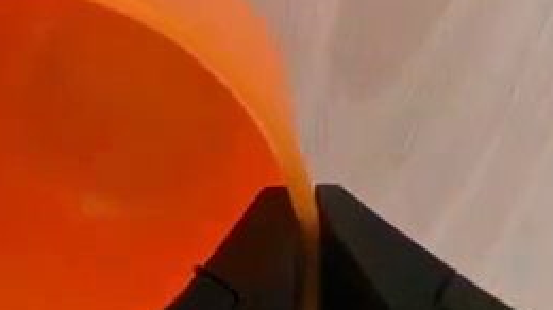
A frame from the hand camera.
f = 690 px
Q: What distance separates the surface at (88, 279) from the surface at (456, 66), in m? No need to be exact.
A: 0.11 metres
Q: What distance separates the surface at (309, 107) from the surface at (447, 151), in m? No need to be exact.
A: 0.04 metres
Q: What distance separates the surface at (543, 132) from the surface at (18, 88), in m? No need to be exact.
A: 0.14 metres
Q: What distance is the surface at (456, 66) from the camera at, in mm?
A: 189 millimetres
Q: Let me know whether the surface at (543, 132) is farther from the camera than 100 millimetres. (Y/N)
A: Y
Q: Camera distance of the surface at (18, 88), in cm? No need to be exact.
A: 15 centimetres
